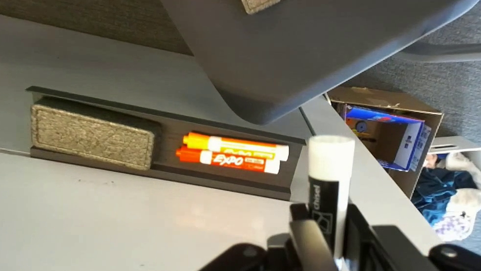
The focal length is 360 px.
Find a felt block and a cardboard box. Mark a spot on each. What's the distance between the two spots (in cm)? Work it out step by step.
Felt block: pixel (92, 134), depth ≈ 38.9 cm
Cardboard box: pixel (378, 96), depth ≈ 121.8 cm
Gap across the image ≈ 62.6 cm
Depth gap = 121.8 - 38.9 = 82.9 cm
Total distance = sqrt(gap across the image^2 + depth gap^2) = sqrt(62.6^2 + 82.9^2) = 103.9 cm
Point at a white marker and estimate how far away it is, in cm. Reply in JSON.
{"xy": [328, 191], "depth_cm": 14.5}
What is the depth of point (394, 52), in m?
0.538
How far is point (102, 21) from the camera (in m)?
1.193
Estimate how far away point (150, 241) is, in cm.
32.7
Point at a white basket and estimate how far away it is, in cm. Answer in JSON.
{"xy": [463, 141], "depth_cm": 138.9}
